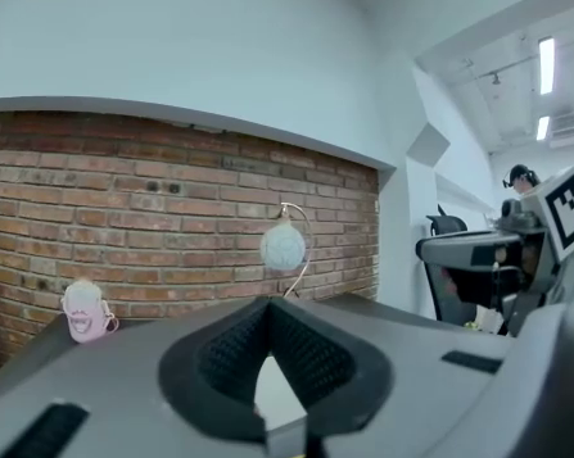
<question>Pixel (421, 294) — depth (cm)?</question>
<answer>I'd say 99.6 cm.</answer>
<question>Pixel (195, 87) — depth (cm)?</question>
<answer>I'd say 45.1 cm.</answer>
<question>Pixel (211, 96) — depth (cm)?</question>
<answer>I'd say 47.7 cm.</answer>
<question>Pixel (330, 168) — depth (cm)?</question>
<answer>I'd say 90.2 cm.</answer>
<question>Pixel (113, 263) — depth (cm)?</question>
<answer>I'd say 47.5 cm.</answer>
<question>Pixel (274, 212) — depth (cm)?</question>
<answer>I'd say 75.5 cm.</answer>
